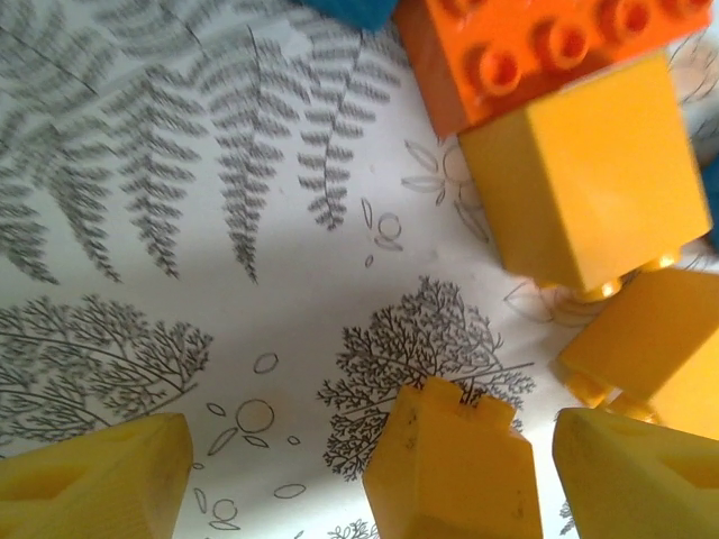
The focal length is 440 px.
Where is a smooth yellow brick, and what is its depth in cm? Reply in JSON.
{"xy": [449, 473], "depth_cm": 9.0}
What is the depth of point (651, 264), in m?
0.095
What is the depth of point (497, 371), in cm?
11.9
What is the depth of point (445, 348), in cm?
11.6
